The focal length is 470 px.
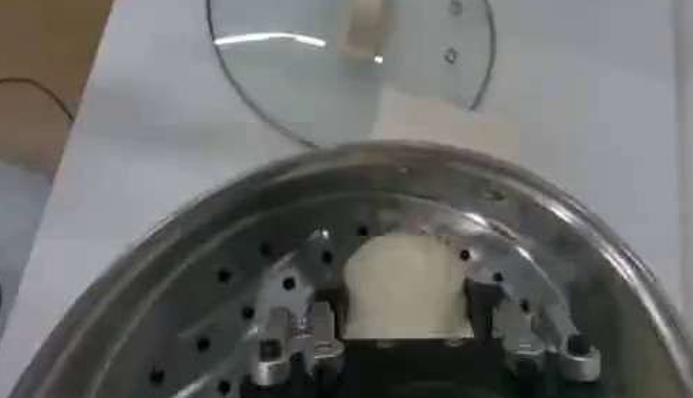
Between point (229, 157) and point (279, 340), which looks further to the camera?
point (229, 157)

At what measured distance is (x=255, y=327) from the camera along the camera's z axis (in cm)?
24.2

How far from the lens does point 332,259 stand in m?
0.259

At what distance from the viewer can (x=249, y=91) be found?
42.9cm

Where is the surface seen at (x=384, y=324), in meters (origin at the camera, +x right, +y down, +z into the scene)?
(0.015, 0.048, 0.179)

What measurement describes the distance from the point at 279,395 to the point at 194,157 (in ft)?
1.067

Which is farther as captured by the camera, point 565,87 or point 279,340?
point 565,87

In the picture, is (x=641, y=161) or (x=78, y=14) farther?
(x=78, y=14)

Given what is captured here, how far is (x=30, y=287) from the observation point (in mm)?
373

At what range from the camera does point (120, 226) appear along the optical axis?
391 millimetres

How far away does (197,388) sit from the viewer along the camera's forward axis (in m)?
0.233

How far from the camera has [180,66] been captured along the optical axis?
0.429 meters

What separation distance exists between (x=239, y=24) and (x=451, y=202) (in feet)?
1.003

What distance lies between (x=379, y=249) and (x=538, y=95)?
1.201 ft

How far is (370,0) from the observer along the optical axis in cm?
39.0

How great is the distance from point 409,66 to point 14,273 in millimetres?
730

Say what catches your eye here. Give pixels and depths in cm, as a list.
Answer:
- baozi (397, 286): 18.3 cm

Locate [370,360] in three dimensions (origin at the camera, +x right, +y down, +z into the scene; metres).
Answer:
(0.007, 0.045, 0.132)
